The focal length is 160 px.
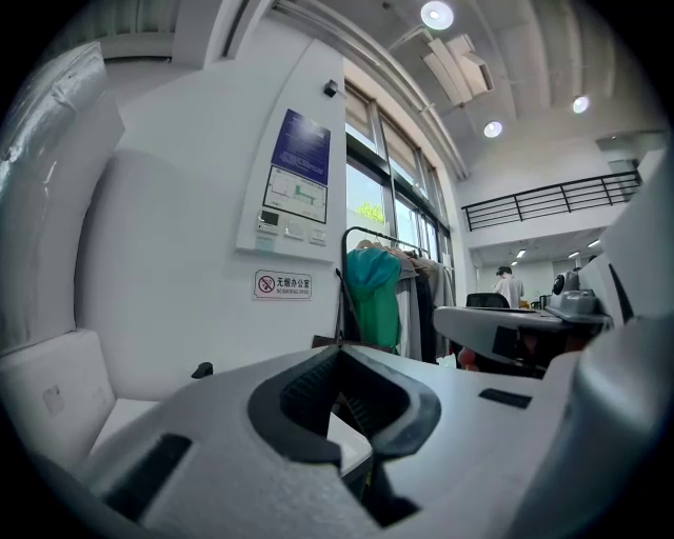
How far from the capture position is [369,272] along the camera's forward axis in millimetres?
788

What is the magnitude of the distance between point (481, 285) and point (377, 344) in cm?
497.1

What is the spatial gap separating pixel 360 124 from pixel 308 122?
1.66 m

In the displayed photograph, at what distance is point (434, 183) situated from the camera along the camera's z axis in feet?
11.81

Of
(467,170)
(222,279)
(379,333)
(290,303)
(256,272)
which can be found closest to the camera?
(222,279)

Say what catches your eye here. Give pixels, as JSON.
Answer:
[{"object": "faucet", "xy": [200, 371]}]

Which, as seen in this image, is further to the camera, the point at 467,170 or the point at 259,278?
the point at 467,170

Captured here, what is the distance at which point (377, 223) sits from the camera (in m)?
1.60

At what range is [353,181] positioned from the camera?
1.51 meters

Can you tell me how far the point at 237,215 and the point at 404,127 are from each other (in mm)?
4007

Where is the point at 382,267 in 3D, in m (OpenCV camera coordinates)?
(0.227, -0.006, 0.779)

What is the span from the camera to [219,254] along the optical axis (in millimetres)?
481

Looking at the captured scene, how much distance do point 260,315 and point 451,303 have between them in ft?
3.77

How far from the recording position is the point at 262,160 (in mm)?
561

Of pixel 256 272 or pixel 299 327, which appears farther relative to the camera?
pixel 299 327

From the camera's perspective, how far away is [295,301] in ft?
2.12

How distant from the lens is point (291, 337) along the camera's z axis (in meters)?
0.61

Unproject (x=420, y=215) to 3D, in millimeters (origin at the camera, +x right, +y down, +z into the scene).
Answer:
(1327, -862, 2298)
